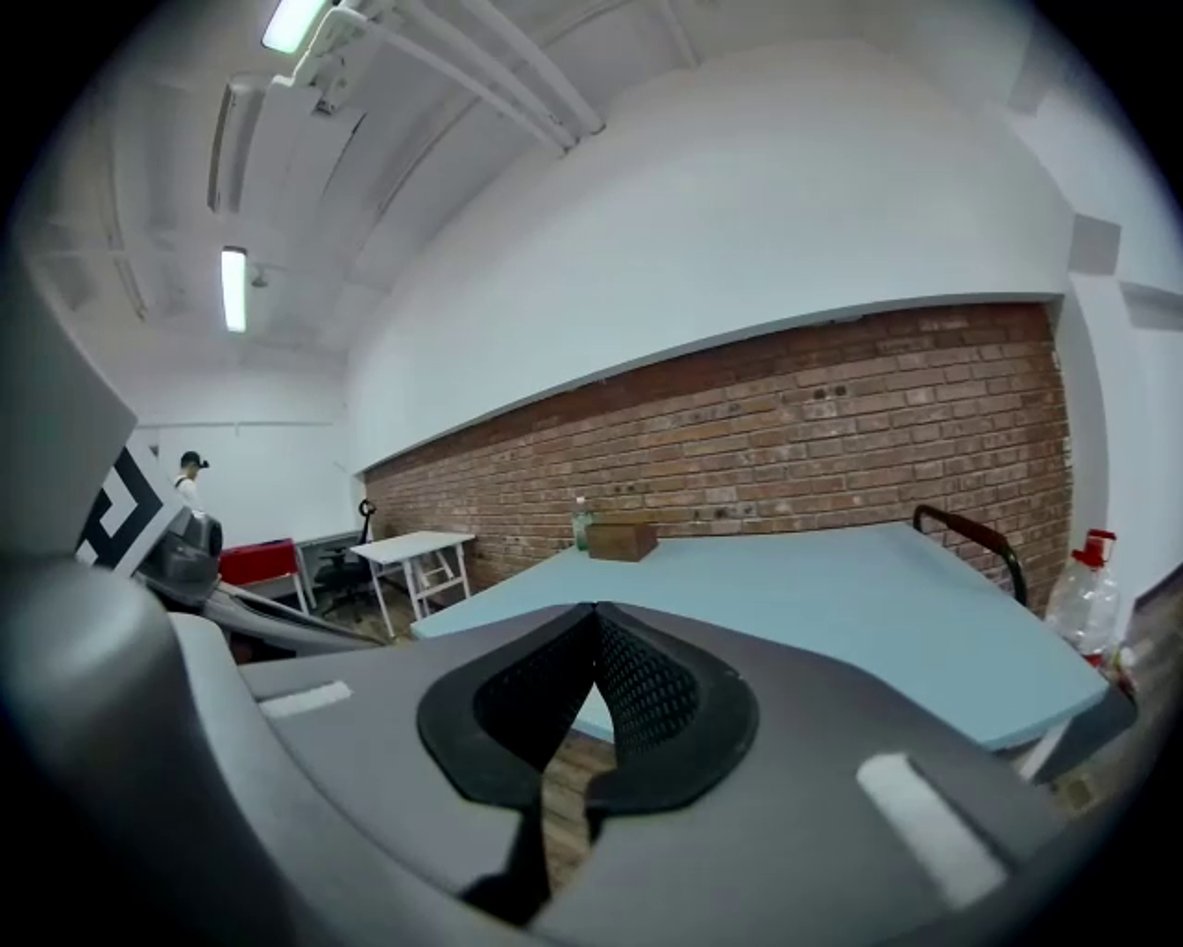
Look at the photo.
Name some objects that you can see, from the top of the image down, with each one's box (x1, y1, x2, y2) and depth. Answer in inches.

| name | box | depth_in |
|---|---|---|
| brown wooden box | [586, 523, 658, 562] | 32.8 |
| white table | [351, 531, 475, 638] | 54.1 |

